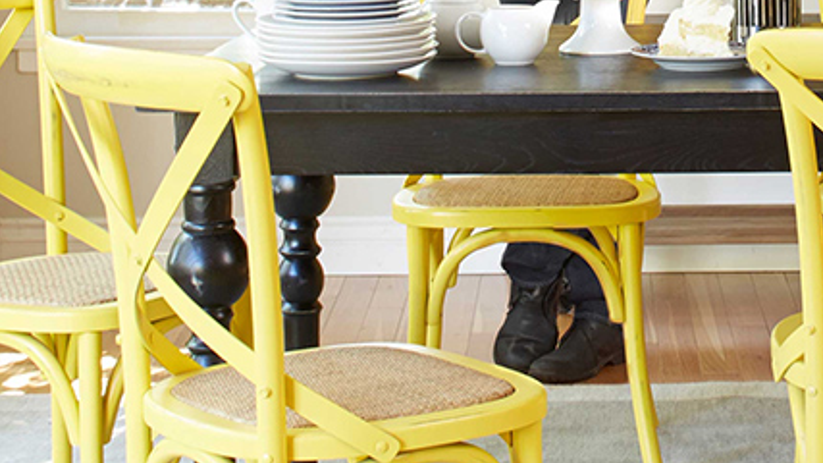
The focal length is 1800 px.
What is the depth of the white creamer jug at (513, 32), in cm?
238.3
